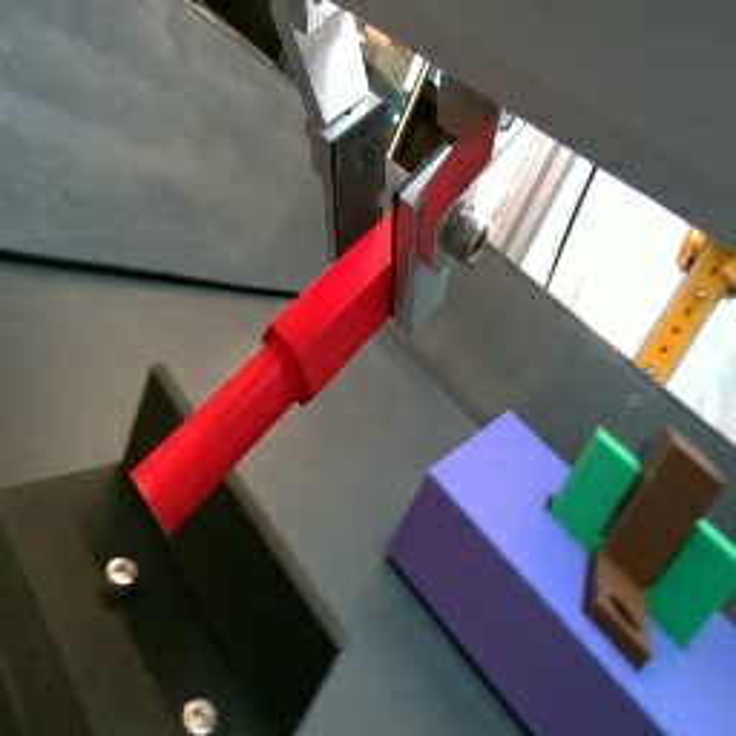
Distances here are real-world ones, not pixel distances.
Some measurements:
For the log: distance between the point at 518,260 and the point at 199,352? About 44.2 centimetres.
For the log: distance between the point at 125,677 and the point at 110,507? About 5.9 centimetres.
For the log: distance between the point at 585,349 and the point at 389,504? About 31.1 centimetres.
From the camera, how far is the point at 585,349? About 50.6 centimetres.
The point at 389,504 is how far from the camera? About 32.2 centimetres.
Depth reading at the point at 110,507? About 18.7 centimetres.
